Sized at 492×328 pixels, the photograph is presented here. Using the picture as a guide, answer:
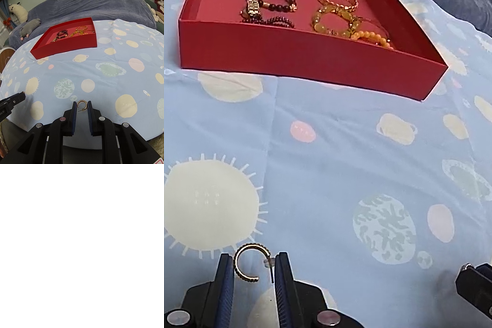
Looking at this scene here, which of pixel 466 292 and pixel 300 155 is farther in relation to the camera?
pixel 300 155

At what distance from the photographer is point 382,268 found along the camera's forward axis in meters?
0.181

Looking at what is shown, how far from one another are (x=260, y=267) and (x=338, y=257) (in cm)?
4.8

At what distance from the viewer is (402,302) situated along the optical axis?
17.4 cm

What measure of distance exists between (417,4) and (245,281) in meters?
0.541

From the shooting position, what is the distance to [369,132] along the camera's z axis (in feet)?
0.792

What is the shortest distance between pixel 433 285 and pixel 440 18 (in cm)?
50.5

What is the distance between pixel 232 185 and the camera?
17.5 cm

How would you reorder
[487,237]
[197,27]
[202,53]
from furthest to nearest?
[487,237] > [202,53] > [197,27]

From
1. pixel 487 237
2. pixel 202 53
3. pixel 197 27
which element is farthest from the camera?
pixel 487 237

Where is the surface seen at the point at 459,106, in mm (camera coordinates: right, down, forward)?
(160, -69, 326)

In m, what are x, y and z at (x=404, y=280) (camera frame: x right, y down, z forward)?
(0.054, 0.075, 0.182)

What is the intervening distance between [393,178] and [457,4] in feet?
3.585

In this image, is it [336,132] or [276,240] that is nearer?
[276,240]

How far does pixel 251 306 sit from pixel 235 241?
0.126ft

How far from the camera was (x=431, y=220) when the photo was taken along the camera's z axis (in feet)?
0.714

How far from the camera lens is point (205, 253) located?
14.7 cm

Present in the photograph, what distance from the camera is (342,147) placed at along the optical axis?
223 millimetres

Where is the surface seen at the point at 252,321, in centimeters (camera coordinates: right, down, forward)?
(-3.6, 8.4, 13.7)

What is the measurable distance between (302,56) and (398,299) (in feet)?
0.631

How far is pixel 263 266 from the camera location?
0.510 ft

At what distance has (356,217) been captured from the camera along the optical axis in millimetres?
195

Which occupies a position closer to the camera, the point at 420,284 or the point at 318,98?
the point at 420,284
